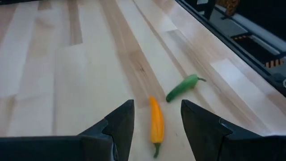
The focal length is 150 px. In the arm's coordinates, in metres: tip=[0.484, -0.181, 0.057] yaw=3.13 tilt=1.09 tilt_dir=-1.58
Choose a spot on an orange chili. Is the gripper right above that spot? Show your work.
Orange chili: pixel (155, 121)
Going straight down, the gripper lands at: (153, 134)
Error right in the picture ~ 0.002 m
Error up in the picture ~ 0.014 m
Picture right, in the arm's axes = (cos(yaw), sin(yaw)) = (cos(3.13), sin(3.13)) = (-1.000, 0.012)
Picture up, in the arm's axes = (-sin(yaw), cos(yaw)) = (-0.012, -1.000)
Move = error right * picture right + error up * picture up = 0.002 * (-1.000, 0.012) + 0.014 * (-0.012, -1.000) = (-0.002, -0.014) m
Target = tip + move = (0.484, -0.181) + (-0.002, -0.014) = (0.482, -0.195) m
Length of the move = sqrt((-0.002)**2 + (-0.014)**2) = 0.014 m
Lined up (within 0.02 m)? 0.014 < 0.02, so yes
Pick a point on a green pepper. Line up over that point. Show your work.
Green pepper: pixel (182, 87)
Going straight down, the gripper lands at: (153, 134)
Error right in the picture ~ 0.038 m
Error up in the picture ~ 0.059 m
Picture right, in the arm's axes = (cos(yaw), sin(yaw)) = (cos(3.13), sin(3.13)) = (-1.000, 0.012)
Picture up, in the arm's axes = (-sin(yaw), cos(yaw)) = (-0.012, -1.000)
Move = error right * picture right + error up * picture up = 0.038 * (-1.000, 0.012) + 0.059 * (-0.012, -1.000) = (-0.039, -0.059) m
Target = tip + move = (0.484, -0.181) + (-0.039, -0.059) = (0.445, -0.240) m
Length of the move = sqrt((-0.039)**2 + (-0.059)**2) = 0.071 m
Lined up before the move (within 0.02 m)? 0.071 >= 0.02, so no
